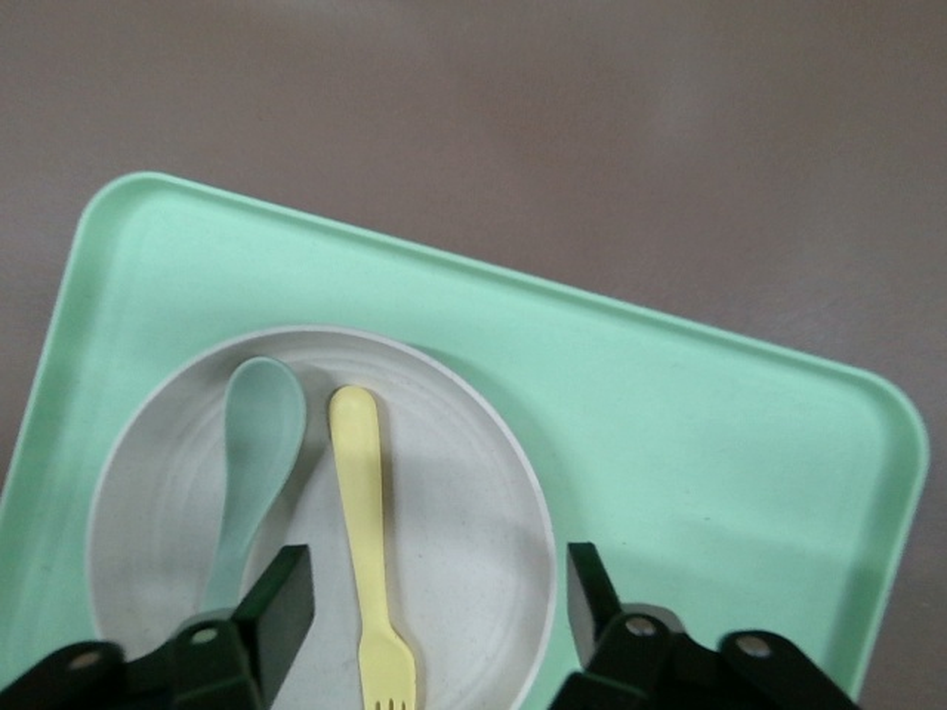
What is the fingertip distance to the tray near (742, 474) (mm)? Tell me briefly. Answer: approx 146 millimeters
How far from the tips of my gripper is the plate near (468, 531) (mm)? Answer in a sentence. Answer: The fingertips are 88 millimeters from the plate near (468, 531).
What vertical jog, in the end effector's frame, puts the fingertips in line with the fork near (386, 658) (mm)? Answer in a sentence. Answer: The TCP, moving up or down in the gripper frame to center on the fork near (386, 658), needs to go 80 millimeters down.
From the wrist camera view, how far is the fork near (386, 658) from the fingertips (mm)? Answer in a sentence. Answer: That's about 112 millimeters.
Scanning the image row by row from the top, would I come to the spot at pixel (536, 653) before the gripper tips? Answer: No.
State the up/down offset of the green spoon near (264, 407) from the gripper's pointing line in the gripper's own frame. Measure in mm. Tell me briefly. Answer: A correction of 30 millimeters up.
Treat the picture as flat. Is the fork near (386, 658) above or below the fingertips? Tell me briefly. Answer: In the picture, the fork near (386, 658) is below the fingertips.
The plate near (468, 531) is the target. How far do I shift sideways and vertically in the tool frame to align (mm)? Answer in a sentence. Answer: The sideways and vertical offset from the gripper's axis to the plate near (468, 531) is 8 millimeters right and 26 millimeters down.
